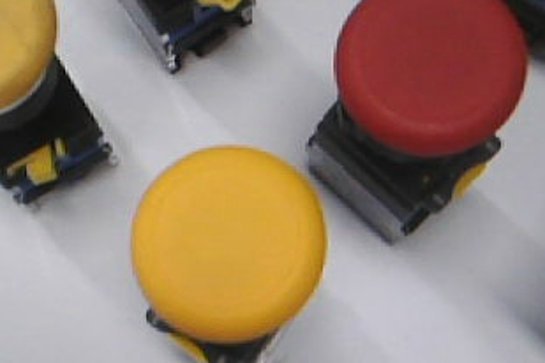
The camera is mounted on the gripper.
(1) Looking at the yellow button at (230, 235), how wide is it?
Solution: Around 3.7cm
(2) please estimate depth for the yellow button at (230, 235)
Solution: Around 16.5cm
